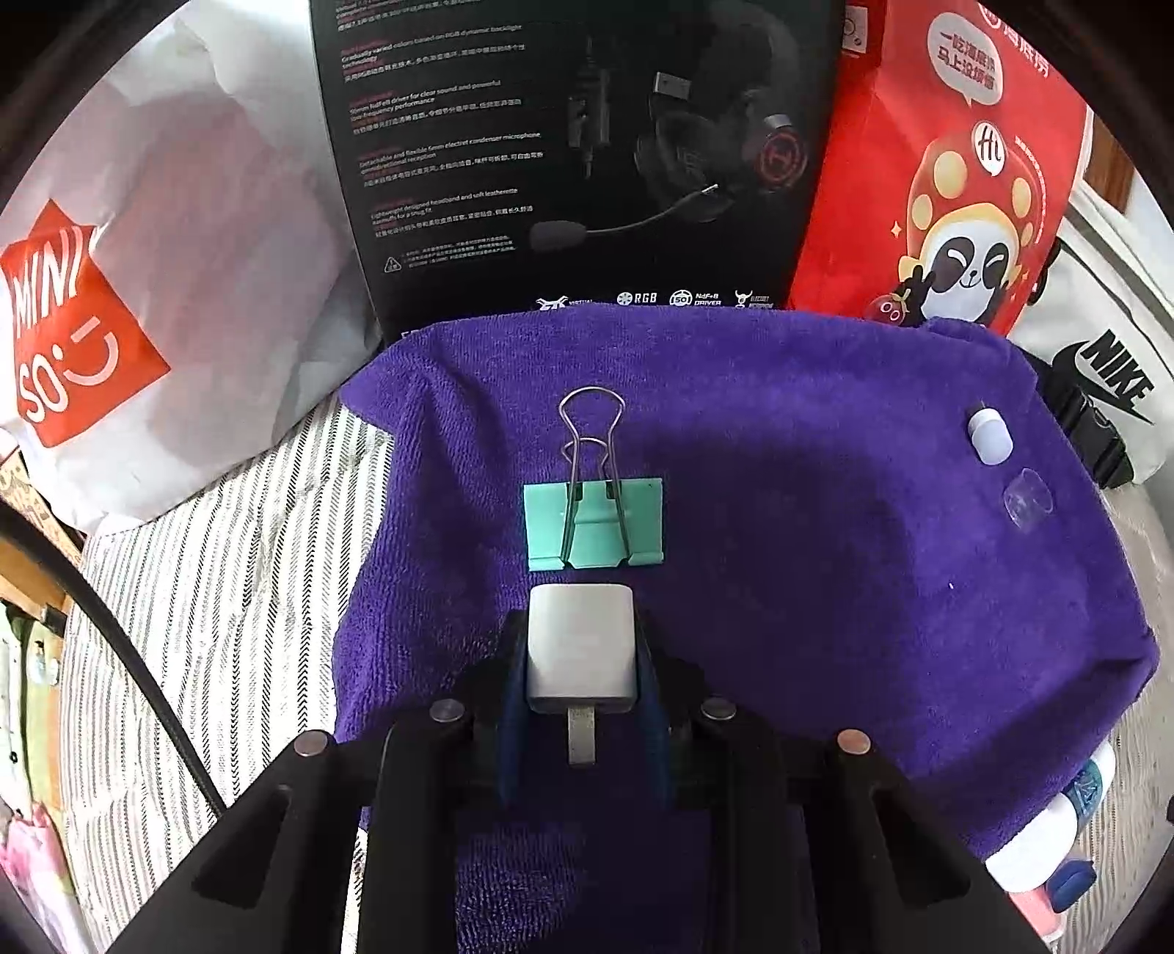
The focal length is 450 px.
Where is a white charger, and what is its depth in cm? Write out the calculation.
Pixel: (580, 637)
Endpoints: (527, 674), (635, 674)
Size in pixels = 635 − 527 = 108 px
Physical size ≈ 2.5 cm
Depth = focal length × physical size ÷ size in pixels = 450 × 2.5 ÷ 108 = 10.4 cm
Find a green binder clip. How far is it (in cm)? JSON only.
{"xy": [580, 525], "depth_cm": 13.1}
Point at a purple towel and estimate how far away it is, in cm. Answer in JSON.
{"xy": [845, 574], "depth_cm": 13.5}
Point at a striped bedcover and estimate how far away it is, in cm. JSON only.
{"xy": [230, 591], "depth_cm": 13.8}
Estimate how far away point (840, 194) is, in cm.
14.4
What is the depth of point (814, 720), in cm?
11.0
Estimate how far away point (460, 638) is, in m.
0.113
